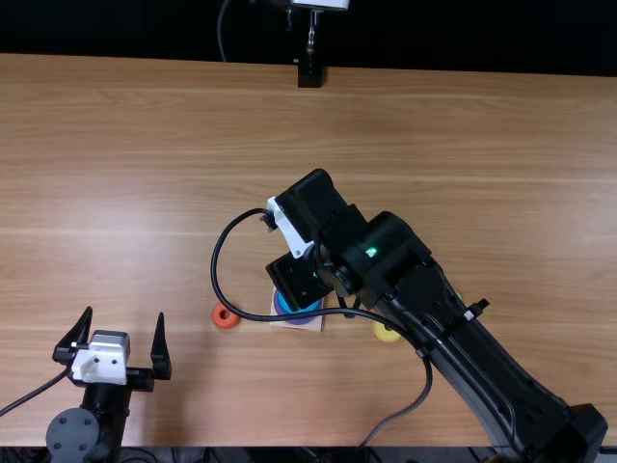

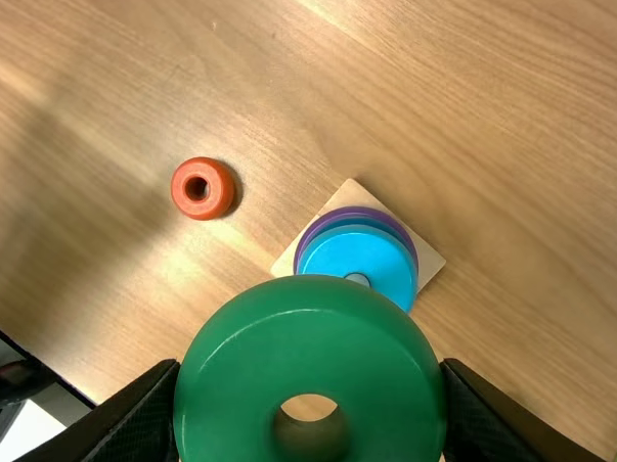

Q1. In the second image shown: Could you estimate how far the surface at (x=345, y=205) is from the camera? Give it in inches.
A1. 10.1 inches

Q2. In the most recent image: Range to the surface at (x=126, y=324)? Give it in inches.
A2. 12.1 inches

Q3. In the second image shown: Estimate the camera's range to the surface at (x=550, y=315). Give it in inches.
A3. 10.6 inches

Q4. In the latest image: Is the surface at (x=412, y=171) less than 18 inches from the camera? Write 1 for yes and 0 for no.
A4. 1

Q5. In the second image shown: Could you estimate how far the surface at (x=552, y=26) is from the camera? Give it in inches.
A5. 9.9 inches

